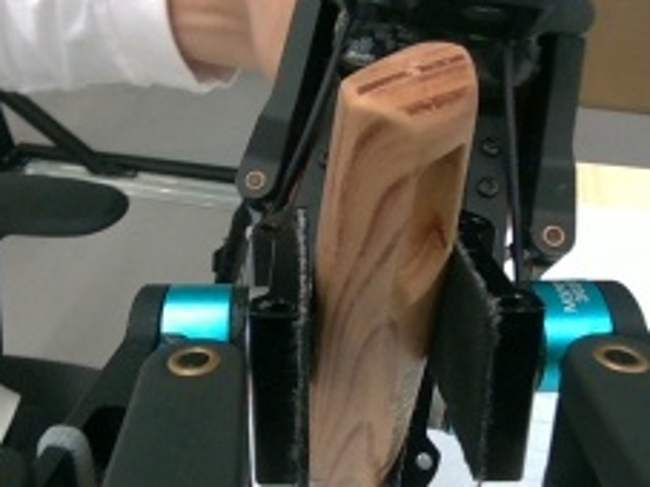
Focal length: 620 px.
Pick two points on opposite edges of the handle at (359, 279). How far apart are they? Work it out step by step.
Actual span ≈ 1.8 cm
Opposite edges: (315, 272), (437, 292)
Span in pixels = √((437 - 315)² + (292 - 272)²) = 124 px
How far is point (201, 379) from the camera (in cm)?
6.8
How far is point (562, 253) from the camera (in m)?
0.14
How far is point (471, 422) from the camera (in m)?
0.09
